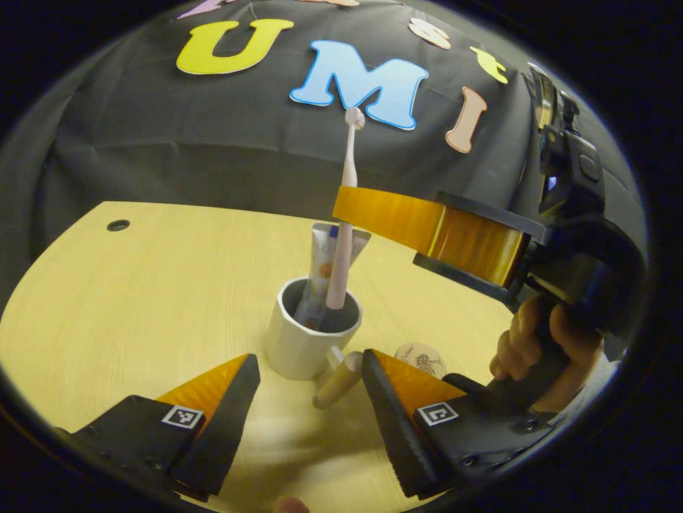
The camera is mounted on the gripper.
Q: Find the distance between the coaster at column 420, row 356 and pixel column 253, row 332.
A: Approximately 9.8 inches.
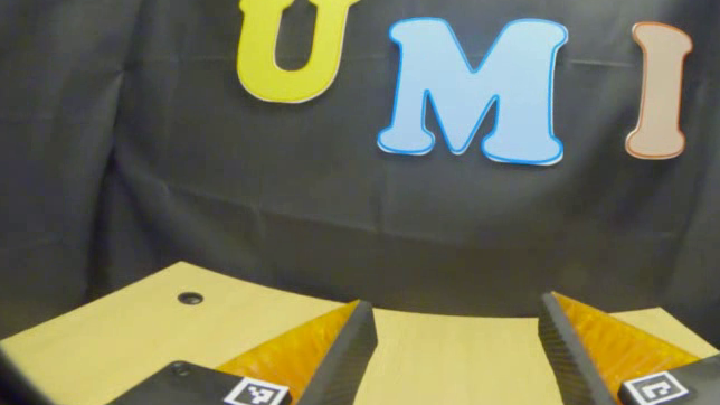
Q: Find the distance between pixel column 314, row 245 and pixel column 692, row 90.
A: Approximately 32.4 inches.
